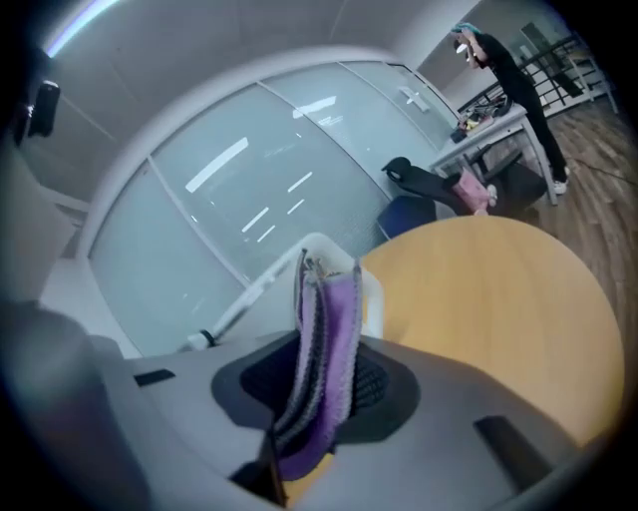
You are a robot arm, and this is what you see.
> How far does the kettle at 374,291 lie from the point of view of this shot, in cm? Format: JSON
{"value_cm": 20.8}
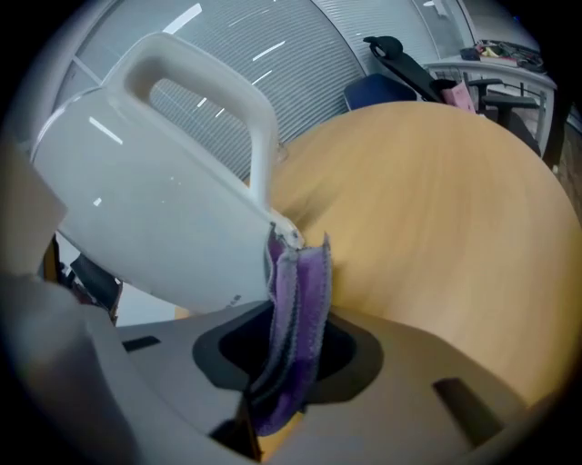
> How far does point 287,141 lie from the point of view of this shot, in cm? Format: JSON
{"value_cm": 64.6}
